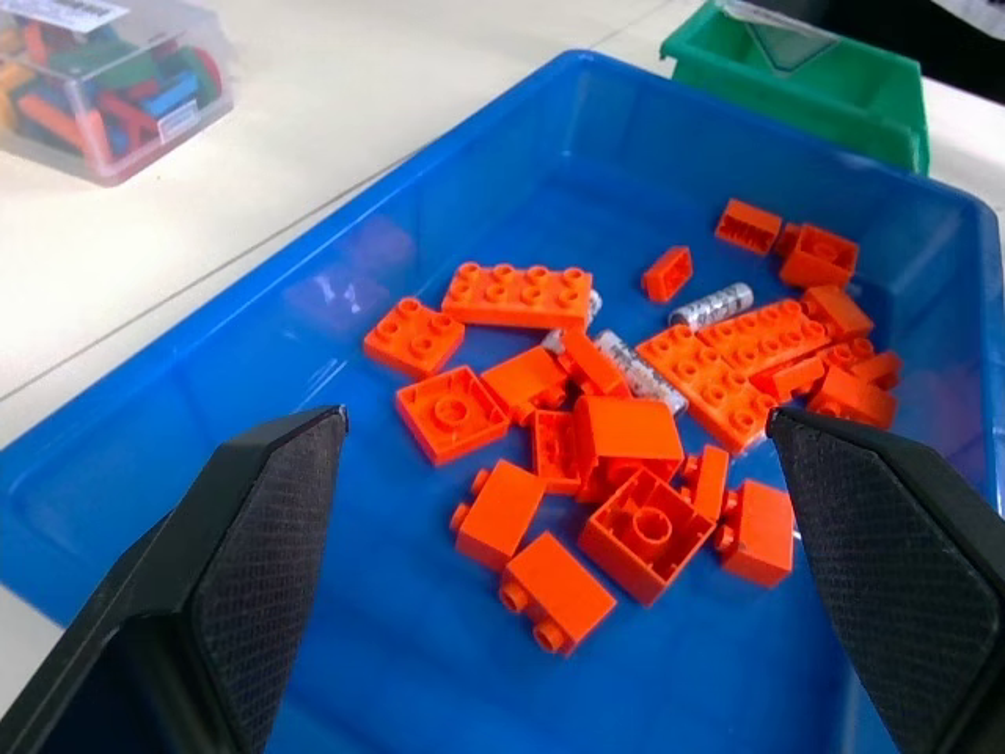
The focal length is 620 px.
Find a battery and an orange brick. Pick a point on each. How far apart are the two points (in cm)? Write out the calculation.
Battery: pixel (734, 299), depth ≈ 29.0 cm
Orange brick: pixel (545, 585), depth ≈ 18.4 cm
Offset across the image ≈ 13.9 cm
Depth offset = 29.0 − 18.4 = 10.6 cm
Straight-line distance = √(offset across the image² + depth offset²) = √(13.9² + 10.6²) = 17.5 cm
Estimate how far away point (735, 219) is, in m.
0.336
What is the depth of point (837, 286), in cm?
31.1
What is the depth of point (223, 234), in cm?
29.7
